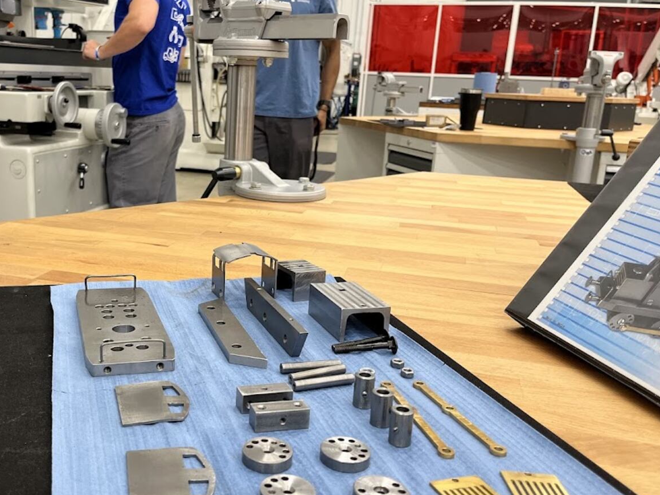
Straight-line distance, the blue t-shirt with white print located at (155, 48) to the gray t-shirt with logo located at (302, 54): 0.65 m.
The blue t-shirt with white print located at (155, 48) lies at roughly 3.49 m from the camera.
